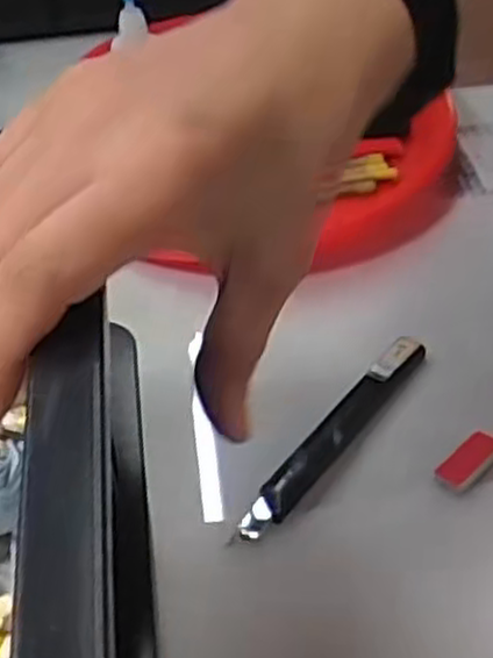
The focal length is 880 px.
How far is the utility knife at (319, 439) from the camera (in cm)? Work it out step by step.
Edge pixels: (418, 341), (240, 539)
Physical size across the view ≈ 11.8 cm
Size in the image = √((418 - 240)² + (539 - 341)²) = 266 px
Distance = focal length · physical size / size in the image = 880 · 11.8 / 266 = 39.0 cm
